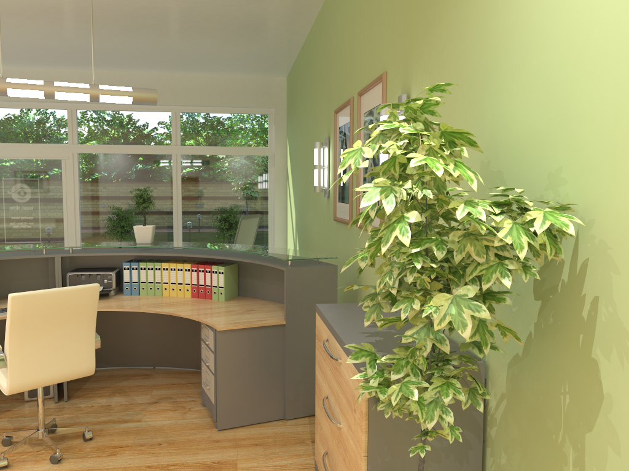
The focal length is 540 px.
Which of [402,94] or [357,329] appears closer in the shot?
[357,329]

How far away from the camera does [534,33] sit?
1706mm

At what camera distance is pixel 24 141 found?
8.77 metres

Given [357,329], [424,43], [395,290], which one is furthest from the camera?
[424,43]

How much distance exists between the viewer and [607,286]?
1.38 m

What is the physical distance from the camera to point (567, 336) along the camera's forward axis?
1550 mm

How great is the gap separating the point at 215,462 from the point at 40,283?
8.05ft

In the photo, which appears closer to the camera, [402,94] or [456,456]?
[456,456]

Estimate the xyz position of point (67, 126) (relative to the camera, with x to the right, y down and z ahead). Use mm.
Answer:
(-3997, -1777, 8828)

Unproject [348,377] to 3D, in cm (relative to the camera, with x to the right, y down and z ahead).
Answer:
(14, 57, 220)

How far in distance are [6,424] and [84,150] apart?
6.05m

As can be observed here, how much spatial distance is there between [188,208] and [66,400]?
17.7ft

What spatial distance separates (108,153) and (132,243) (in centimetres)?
473

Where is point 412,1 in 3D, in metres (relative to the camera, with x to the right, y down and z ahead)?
(0.51, -1.22, 2.84)

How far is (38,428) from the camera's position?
11.0 ft

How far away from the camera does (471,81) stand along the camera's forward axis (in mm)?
2151

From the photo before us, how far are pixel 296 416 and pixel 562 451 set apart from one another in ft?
8.18

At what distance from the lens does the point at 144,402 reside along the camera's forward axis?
4.12 m

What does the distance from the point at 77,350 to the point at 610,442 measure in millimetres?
2876

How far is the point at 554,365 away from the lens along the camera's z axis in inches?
63.4

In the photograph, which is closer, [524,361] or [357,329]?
[524,361]

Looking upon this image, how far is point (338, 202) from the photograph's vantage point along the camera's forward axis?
484 centimetres

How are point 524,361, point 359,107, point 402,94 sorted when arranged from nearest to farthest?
point 524,361, point 402,94, point 359,107
